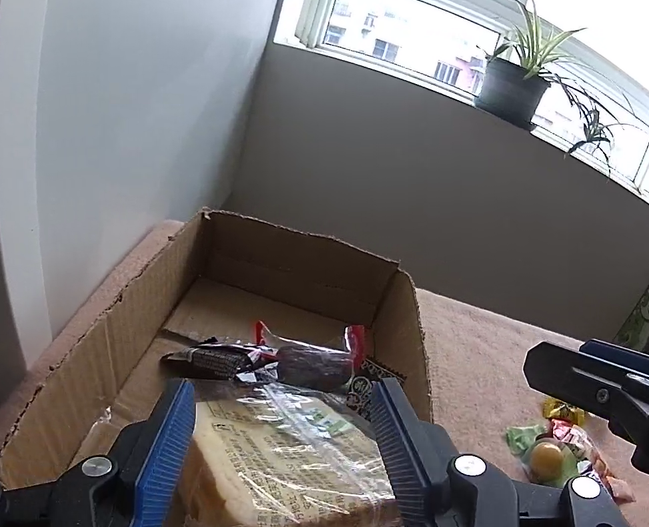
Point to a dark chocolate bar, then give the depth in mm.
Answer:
[217,361], 211 mm

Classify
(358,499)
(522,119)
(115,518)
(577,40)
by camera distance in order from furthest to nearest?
1. (577,40)
2. (522,119)
3. (358,499)
4. (115,518)

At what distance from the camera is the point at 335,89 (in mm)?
730

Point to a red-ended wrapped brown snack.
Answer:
(314, 361)

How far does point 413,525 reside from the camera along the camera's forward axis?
72mm

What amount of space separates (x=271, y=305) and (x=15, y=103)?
0.785ft

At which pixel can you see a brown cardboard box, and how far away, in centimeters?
(78,370), 15.9 centimeters

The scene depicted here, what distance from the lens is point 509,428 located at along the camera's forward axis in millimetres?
284

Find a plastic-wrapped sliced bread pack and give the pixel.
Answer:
(291,478)

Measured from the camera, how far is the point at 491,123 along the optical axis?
74.3 centimetres

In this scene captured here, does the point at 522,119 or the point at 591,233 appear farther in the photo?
the point at 591,233

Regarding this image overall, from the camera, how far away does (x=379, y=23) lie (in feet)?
4.377

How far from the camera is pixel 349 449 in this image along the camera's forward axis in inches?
5.93

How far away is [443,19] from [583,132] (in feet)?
3.206

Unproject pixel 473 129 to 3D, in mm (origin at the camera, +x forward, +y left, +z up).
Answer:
(752, -301, 266)

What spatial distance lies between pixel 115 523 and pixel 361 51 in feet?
5.216

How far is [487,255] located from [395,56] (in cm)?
92.3

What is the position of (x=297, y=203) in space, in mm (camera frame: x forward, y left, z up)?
(840, 55, 123)

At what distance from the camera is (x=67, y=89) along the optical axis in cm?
18.2

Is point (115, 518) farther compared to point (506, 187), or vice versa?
point (506, 187)

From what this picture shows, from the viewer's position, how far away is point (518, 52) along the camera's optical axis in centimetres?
68.7
